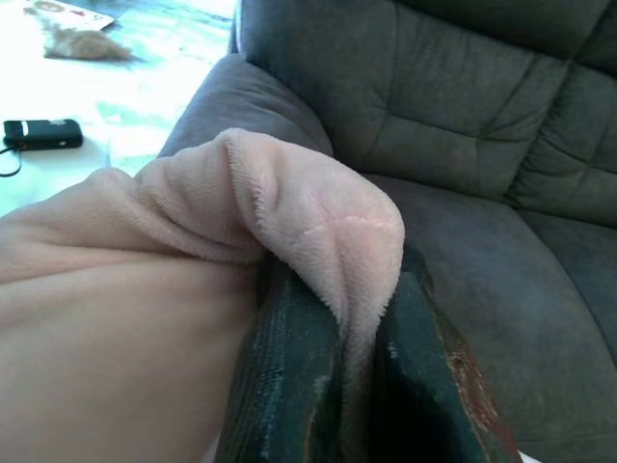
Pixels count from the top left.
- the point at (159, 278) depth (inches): 4
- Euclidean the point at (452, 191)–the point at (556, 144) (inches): 10
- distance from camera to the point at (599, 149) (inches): 34
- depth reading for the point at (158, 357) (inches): 4
